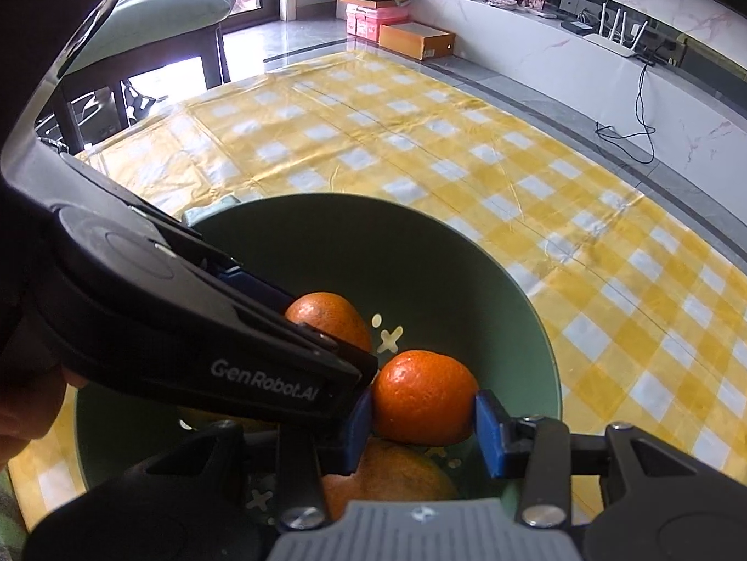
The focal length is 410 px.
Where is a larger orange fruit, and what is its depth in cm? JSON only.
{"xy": [423, 393], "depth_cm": 13.3}
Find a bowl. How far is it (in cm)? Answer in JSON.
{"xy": [429, 286], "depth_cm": 21.1}
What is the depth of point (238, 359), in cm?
7.3
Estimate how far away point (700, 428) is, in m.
0.226
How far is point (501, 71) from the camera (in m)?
1.578
